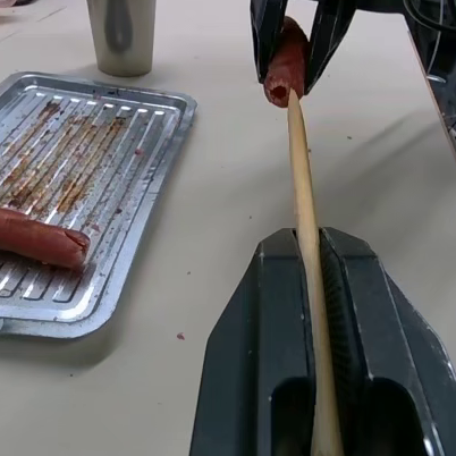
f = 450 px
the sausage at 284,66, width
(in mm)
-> 13 mm.
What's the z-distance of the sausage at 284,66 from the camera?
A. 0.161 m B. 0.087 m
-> A.
